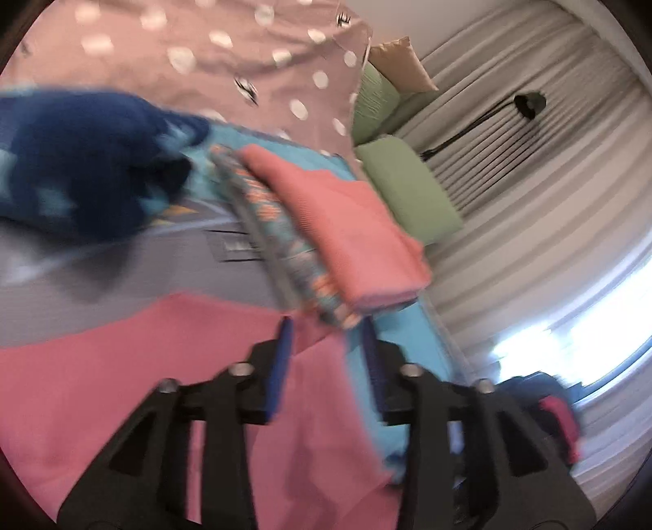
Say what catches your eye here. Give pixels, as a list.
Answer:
- crumpled navy star-patterned garment (89, 162)

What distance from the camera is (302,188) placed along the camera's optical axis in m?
0.235

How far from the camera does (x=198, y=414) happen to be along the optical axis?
0.061 meters

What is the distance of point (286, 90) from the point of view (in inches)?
24.33

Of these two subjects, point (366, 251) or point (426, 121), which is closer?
point (366, 251)

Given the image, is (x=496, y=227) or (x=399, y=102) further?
(x=399, y=102)

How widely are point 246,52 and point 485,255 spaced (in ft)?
4.126

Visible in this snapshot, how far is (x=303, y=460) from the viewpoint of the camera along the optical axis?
141mm

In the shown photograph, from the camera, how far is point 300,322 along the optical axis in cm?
19.3

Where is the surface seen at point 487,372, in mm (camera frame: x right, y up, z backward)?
(847, -605, -1016)

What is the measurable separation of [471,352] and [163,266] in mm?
1372

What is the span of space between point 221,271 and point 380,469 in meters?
0.235

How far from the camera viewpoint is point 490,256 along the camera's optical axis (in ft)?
3.377

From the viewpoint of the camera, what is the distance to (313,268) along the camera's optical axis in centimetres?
19.9

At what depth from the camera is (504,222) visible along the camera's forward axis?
0.965 meters

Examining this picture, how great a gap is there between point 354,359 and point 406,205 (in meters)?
0.834

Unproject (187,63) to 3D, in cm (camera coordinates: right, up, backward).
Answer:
(-29.0, 40.5, -34.1)

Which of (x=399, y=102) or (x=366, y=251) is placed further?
(x=399, y=102)
